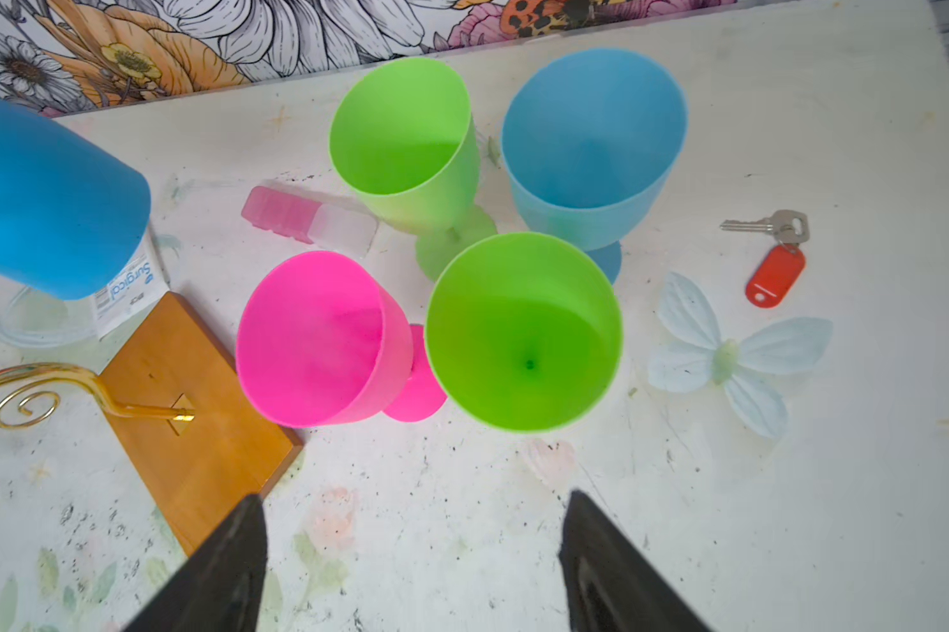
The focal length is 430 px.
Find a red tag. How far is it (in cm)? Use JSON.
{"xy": [780, 269], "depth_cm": 30.6}
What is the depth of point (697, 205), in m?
0.34
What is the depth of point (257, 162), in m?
0.48
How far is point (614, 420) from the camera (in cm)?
31.0
